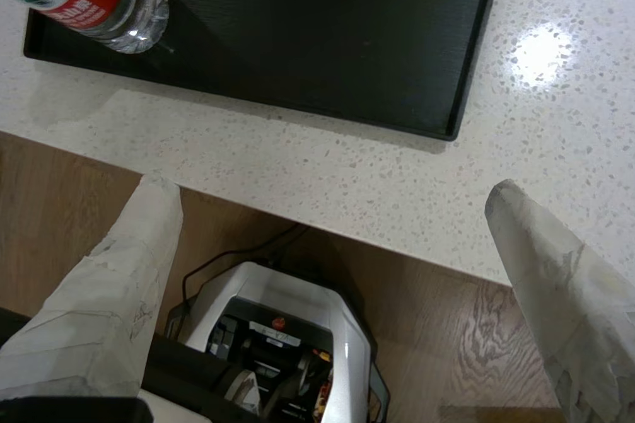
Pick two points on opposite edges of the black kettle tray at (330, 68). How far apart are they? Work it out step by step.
True size: about 30.0 cm
Edge pixels: (82, 68), (472, 68)
Size in the image = 472 - 82 = 390 px
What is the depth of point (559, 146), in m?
0.264
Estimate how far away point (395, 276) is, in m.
1.122
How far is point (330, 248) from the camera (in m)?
1.160
